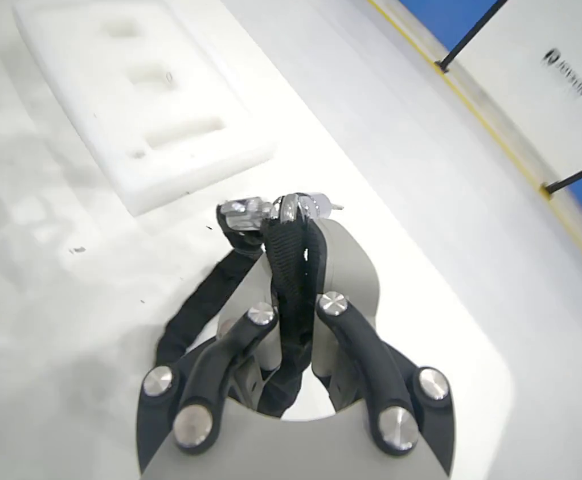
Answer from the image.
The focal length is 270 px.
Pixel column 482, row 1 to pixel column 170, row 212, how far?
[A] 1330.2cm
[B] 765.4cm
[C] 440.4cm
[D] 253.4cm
D
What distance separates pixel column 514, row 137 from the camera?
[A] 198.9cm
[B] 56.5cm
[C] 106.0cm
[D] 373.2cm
A
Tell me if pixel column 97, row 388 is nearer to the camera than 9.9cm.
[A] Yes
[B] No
B
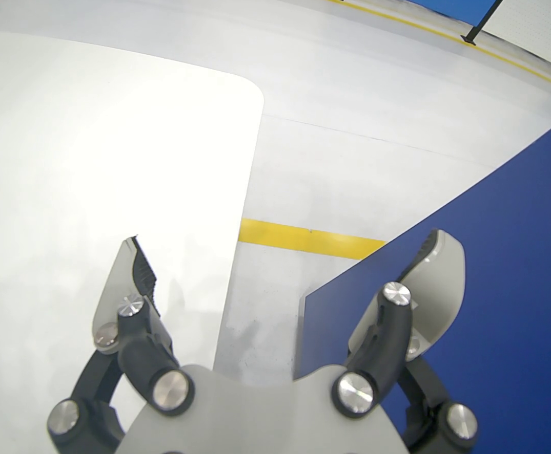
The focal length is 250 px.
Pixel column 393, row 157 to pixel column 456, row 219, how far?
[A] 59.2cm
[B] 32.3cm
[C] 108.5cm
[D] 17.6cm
C
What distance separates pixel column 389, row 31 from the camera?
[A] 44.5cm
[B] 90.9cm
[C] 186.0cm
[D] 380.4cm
C
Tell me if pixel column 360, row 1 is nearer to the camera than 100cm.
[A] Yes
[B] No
B
